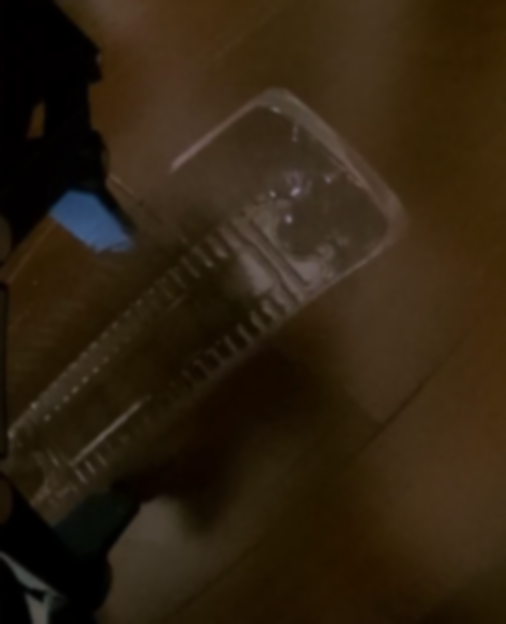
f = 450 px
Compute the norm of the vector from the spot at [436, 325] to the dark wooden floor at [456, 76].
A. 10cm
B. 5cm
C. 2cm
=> A
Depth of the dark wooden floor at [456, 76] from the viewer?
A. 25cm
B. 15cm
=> B
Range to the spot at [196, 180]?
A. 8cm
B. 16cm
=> B
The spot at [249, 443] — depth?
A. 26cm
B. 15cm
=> B
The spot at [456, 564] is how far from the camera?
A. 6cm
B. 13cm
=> B
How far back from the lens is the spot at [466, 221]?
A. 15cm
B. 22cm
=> A
